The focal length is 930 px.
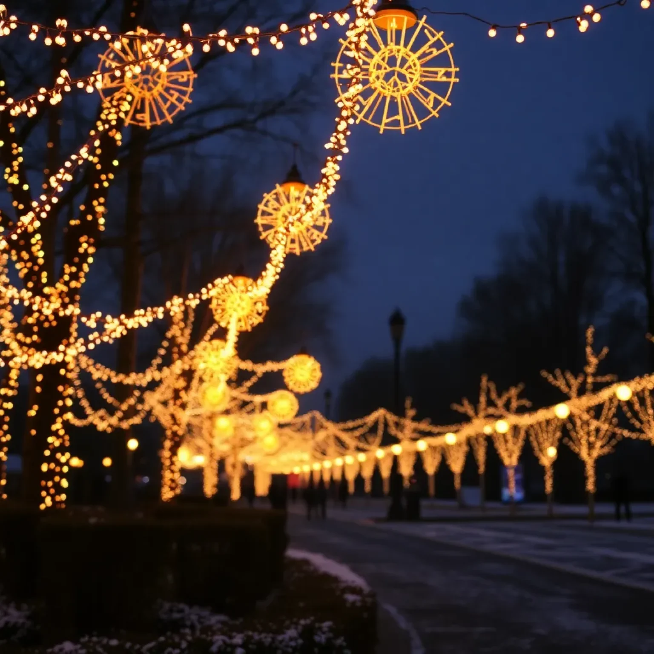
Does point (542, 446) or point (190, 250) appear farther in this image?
point (542, 446)

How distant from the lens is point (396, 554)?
18.9 meters

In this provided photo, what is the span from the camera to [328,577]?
9.94m

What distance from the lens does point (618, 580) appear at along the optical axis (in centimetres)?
1326

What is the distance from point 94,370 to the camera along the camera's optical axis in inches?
717

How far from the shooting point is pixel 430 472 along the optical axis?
5050 cm

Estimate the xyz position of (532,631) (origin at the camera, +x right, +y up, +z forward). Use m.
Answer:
(2.06, -3.05, 9.35)

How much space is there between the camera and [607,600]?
11.5m

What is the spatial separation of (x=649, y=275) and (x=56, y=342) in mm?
30152

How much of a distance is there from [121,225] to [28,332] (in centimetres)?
1005

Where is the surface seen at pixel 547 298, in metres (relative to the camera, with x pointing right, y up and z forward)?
(10.71, 1.40, 45.34)

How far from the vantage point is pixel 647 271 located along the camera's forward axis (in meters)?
36.7

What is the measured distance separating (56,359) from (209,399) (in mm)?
11758

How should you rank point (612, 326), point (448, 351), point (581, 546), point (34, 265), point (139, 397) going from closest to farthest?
point (34, 265) → point (581, 546) → point (139, 397) → point (612, 326) → point (448, 351)

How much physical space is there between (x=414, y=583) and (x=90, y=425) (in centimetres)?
5360

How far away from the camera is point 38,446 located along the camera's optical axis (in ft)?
36.1

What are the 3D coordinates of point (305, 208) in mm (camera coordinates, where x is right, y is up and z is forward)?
(-174, 958, 7562)

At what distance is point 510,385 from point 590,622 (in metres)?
38.7

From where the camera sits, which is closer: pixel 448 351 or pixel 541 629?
pixel 541 629

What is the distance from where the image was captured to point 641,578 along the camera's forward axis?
44.4 feet

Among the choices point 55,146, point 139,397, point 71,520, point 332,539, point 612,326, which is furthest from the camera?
point 612,326

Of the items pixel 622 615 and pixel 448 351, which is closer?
pixel 622 615

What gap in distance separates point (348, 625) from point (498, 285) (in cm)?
4257
